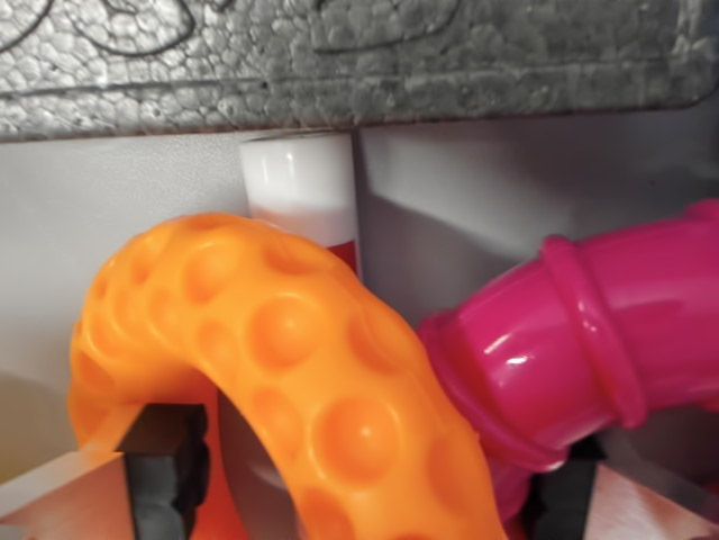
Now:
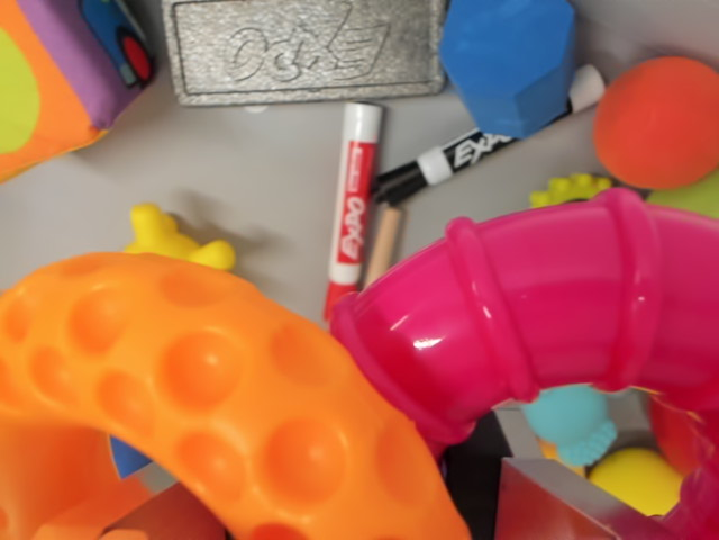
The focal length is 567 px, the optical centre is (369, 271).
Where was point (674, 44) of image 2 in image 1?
out of view
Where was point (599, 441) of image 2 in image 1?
out of view
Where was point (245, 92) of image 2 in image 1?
[3, 98]
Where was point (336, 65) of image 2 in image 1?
out of view
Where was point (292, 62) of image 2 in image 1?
out of view
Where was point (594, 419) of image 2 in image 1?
out of view
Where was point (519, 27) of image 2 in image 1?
out of view
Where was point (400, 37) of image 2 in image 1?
out of view
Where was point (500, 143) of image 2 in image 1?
out of view
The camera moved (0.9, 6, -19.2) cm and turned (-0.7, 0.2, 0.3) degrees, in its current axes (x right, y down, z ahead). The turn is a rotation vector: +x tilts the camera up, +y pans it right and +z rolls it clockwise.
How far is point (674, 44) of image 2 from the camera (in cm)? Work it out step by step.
In image 1: out of view, so can't triangulate
Estimated depth ≈ 26.6 cm
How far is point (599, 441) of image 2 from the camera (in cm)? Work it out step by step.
In image 1: out of view, so can't triangulate
Estimated depth ≈ 30.5 cm
